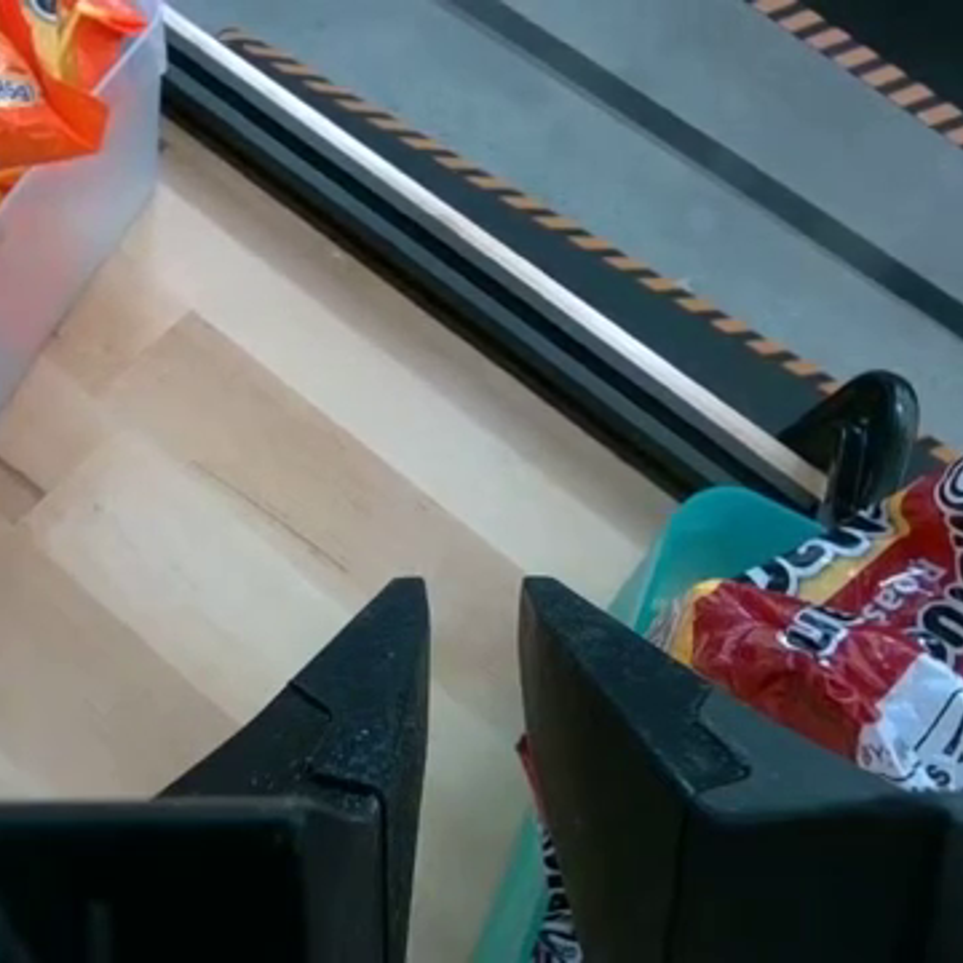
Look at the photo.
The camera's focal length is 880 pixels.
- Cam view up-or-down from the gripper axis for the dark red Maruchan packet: down
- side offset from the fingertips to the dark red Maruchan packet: 7.1 centimeters right
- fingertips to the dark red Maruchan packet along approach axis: 1.7 centimeters
